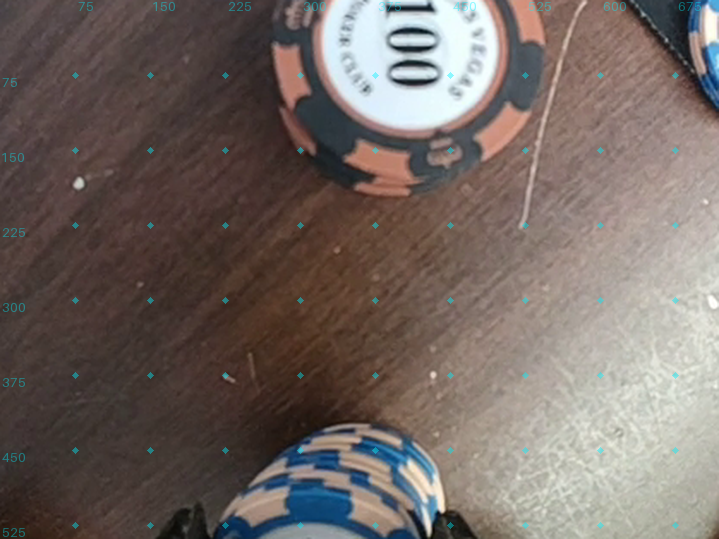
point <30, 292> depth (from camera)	122 mm
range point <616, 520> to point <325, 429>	79 mm
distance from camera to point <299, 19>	78 mm
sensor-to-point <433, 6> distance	77 mm
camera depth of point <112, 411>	125 mm
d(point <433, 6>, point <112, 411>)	111 mm
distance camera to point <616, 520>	129 mm
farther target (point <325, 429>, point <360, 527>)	Point <325, 429>
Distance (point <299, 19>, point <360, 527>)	76 mm
